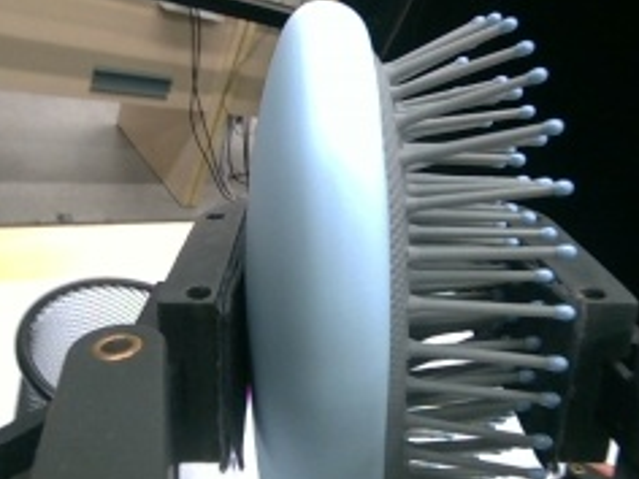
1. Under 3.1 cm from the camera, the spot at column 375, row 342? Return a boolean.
false
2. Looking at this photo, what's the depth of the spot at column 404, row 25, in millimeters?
That's 1418 mm.
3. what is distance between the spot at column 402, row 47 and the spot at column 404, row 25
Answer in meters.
Around 0.055 m.
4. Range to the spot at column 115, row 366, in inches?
I'd estimate 2.6 in.
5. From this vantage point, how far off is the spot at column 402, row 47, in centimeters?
Estimated at 145.4 cm.
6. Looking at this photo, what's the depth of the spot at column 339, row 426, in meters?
I'd say 0.070 m.
